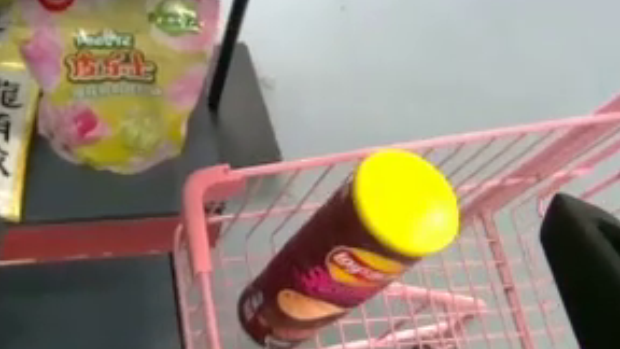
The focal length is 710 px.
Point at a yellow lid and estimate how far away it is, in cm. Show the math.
Pixel: (403, 192)
Opposite edges: (363, 161), (447, 245)
Size in pixels = sqrt((447 - 363)^2 + (245 - 161)^2) = 119 px
Actual size ≈ 6.9 cm
Depth = focal length * actual size / size in pixels = 710 * 6.9 / 119 = 41.2 cm
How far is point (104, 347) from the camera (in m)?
1.043
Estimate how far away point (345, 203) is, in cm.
42.1
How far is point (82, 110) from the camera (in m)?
0.652
